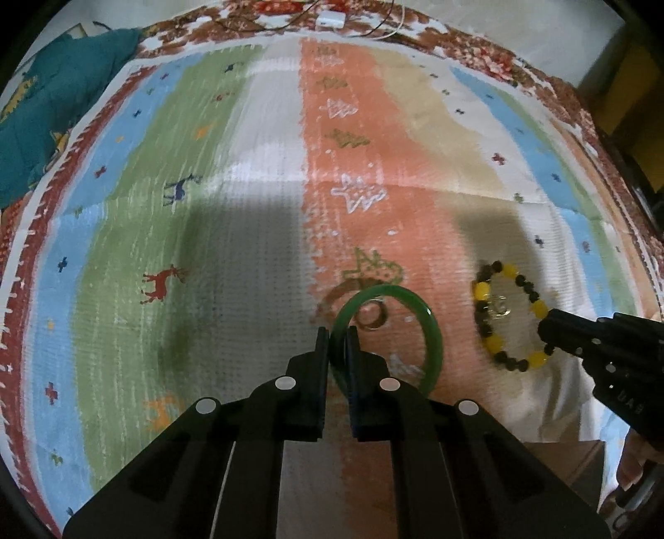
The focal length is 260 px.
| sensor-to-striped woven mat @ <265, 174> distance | 18 centimetres. |
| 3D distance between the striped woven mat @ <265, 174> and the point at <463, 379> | 21 centimetres. |
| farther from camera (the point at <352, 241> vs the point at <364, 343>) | The point at <352, 241>. |
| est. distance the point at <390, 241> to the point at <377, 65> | 34 centimetres. |
